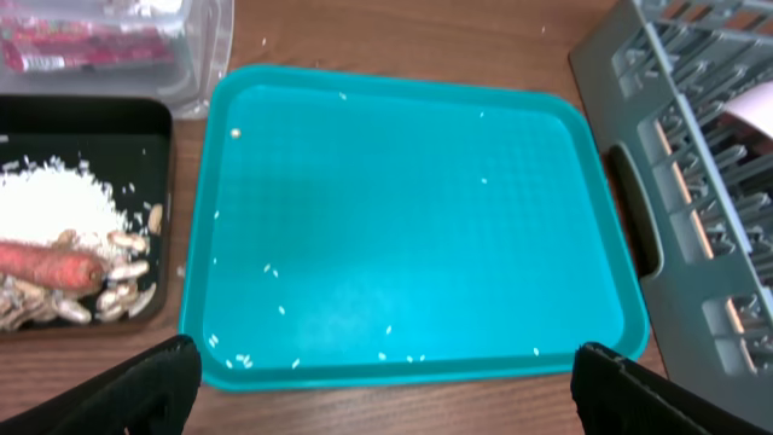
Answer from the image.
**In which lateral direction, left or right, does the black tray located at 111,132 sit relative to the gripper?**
left

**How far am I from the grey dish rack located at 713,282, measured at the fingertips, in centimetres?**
37.0 cm

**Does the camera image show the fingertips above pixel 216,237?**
no

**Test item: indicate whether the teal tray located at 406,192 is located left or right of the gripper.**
right

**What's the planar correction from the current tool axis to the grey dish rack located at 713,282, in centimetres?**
right by 28.1 cm, then down by 12.3 cm

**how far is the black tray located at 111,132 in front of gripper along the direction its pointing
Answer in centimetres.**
27.0 cm

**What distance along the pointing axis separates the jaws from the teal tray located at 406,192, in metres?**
0.289 m

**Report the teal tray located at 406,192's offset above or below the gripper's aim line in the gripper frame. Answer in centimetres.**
down by 7.5 cm

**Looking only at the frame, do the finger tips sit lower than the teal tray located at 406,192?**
yes

